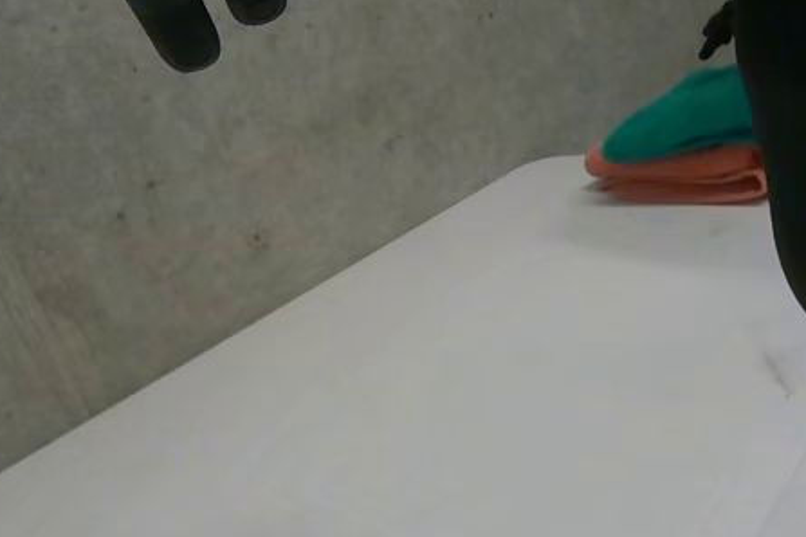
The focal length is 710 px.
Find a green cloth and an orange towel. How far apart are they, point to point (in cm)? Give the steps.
Green cloth: at (705, 112), depth ≈ 63.6 cm
Orange towel: at (725, 175), depth ≈ 62.4 cm
Offset across the image ≈ 5.9 cm
Depth offset = 63.6 - 62.4 = 1.2 cm
Total distance = √(offset across the image² + depth offset²) = √(5.9² + 1.2²) = 6.0 cm
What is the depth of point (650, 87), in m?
1.237
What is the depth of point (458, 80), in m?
0.919
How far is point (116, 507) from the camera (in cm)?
46.2
